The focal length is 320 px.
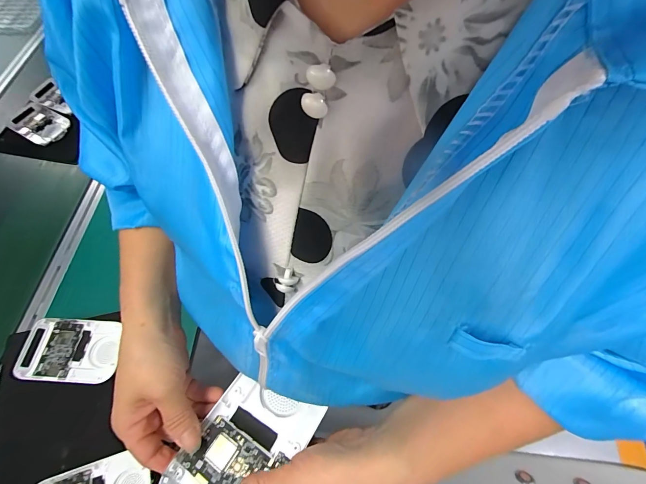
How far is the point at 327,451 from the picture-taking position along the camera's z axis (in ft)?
0.871

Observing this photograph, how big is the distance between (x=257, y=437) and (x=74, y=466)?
1.329 ft

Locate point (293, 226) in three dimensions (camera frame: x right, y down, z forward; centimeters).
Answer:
(-1.7, -0.9, 17.7)

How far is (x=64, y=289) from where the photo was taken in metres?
0.705

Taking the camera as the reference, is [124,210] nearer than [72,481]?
Yes

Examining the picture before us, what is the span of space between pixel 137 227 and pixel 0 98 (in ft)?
4.484

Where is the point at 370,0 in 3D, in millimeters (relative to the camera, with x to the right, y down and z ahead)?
(18, -92, 121)

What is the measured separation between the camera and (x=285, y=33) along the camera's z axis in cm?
13.3

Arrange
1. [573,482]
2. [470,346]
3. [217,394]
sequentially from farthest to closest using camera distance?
1. [573,482]
2. [217,394]
3. [470,346]

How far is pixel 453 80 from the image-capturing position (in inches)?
4.85

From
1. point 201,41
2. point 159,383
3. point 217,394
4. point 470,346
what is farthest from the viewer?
point 217,394

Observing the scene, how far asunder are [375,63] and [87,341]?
0.699 meters

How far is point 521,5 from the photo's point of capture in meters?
0.110

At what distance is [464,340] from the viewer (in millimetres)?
169

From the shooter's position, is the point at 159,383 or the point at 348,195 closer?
the point at 348,195

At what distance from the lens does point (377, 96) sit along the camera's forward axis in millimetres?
130

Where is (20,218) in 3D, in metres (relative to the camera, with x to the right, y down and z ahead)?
(-0.875, -0.067, 0.900)

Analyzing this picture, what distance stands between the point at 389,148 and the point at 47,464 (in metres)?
0.710

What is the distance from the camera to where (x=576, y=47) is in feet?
0.310

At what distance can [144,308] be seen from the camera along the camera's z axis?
312 mm

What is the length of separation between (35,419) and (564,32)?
0.781 metres

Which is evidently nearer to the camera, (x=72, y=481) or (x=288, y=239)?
(x=288, y=239)

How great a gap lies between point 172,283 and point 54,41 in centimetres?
22.5
